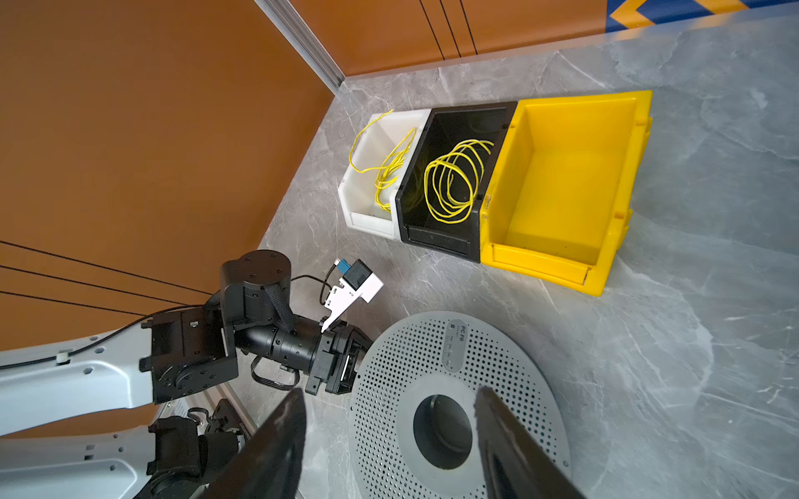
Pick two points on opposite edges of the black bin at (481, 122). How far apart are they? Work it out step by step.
True size ≈ 18.3 cm
Edges: (433, 248), (466, 106)
Apparent size = √((466 - 433)² + (248 - 106)²) = 146 px
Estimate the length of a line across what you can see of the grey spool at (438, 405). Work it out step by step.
True size ≈ 19.2 cm
Edges: (350, 414), (553, 395)
Apparent size = √((553 - 350)² + (414 - 395)²) = 204 px
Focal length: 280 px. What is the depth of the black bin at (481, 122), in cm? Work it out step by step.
Depth = focal length · true size / apparent size = 280 · 18.3 / 146 = 35.1 cm
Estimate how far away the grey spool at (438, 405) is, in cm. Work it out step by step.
Depth = focal length · true size / apparent size = 280 · 19.2 / 204 = 26.4 cm
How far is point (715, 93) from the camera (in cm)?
29.9
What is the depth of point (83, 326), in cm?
53.3
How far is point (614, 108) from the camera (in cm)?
27.9
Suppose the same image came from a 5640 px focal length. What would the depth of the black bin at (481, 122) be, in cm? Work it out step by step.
Depth = focal length · true size / apparent size = 5640 · 18.3 / 146 = 706.9 cm
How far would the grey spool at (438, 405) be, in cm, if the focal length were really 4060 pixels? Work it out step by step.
Depth = focal length · true size / apparent size = 4060 · 19.2 / 204 = 382.1 cm
